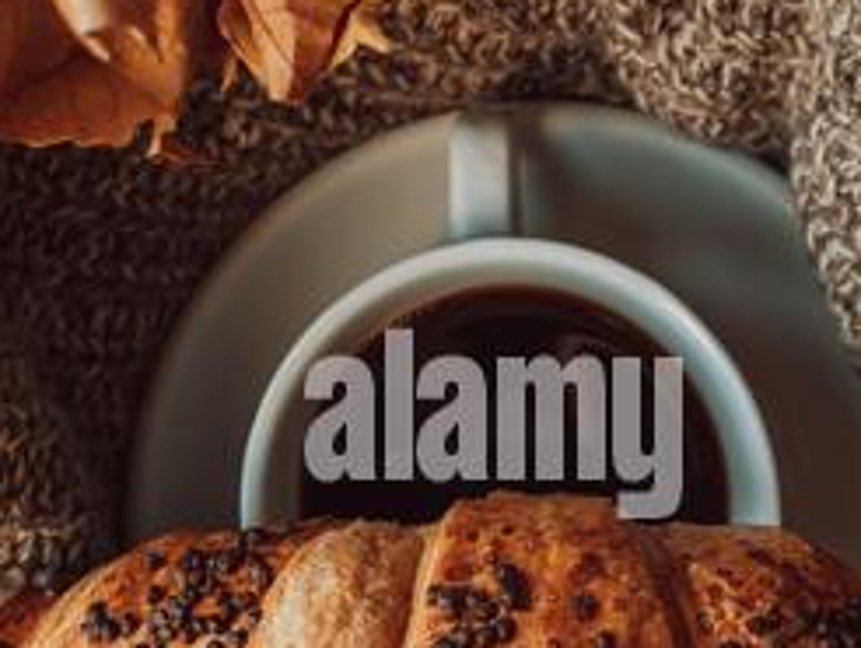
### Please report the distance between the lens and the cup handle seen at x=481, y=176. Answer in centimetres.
53.9 cm.

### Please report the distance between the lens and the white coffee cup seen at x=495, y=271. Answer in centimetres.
53.1 cm.

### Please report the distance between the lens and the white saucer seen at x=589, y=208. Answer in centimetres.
56.0 cm.

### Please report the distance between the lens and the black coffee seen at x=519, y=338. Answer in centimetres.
54.6 cm.

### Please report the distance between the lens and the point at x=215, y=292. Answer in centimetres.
56.3 cm.

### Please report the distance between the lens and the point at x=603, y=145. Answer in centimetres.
55.9 cm.

